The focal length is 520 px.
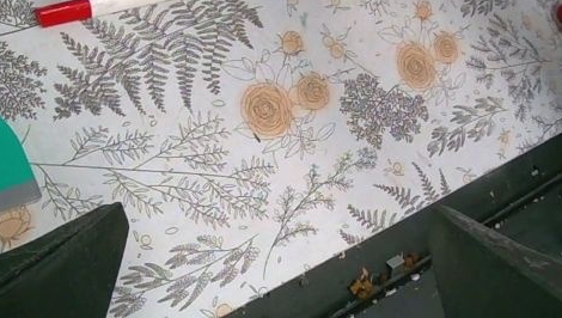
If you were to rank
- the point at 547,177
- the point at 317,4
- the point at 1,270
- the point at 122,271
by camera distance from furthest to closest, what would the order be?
the point at 547,177 → the point at 317,4 → the point at 122,271 → the point at 1,270

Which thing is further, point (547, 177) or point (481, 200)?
point (547, 177)

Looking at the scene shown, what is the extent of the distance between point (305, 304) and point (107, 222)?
0.26m

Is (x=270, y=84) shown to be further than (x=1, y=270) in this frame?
Yes

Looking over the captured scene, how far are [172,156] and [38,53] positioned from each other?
9.9 centimetres

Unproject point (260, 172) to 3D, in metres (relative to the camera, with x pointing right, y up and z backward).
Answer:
(-0.014, -0.009, -0.351)

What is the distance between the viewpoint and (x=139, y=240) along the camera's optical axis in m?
0.31

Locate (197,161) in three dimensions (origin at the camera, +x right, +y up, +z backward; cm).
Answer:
(-5.4, -0.2, -33.4)

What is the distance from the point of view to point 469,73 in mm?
457

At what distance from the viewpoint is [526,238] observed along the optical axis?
451 mm

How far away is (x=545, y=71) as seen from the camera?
0.50 meters

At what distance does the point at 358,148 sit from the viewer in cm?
39.0

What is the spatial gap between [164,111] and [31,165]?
0.08 m

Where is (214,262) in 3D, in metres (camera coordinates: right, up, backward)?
(-0.042, -0.065, -0.327)

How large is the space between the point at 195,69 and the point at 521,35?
337 mm

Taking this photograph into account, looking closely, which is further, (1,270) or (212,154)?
(212,154)

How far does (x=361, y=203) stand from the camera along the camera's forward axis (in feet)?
1.26

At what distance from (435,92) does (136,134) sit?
0.25 m

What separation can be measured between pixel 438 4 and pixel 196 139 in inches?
10.25

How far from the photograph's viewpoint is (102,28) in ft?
1.05

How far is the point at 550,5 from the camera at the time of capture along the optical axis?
0.53 meters

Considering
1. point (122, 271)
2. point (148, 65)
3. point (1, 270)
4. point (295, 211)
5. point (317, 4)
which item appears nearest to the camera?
point (1, 270)

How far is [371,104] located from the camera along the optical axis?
0.40m
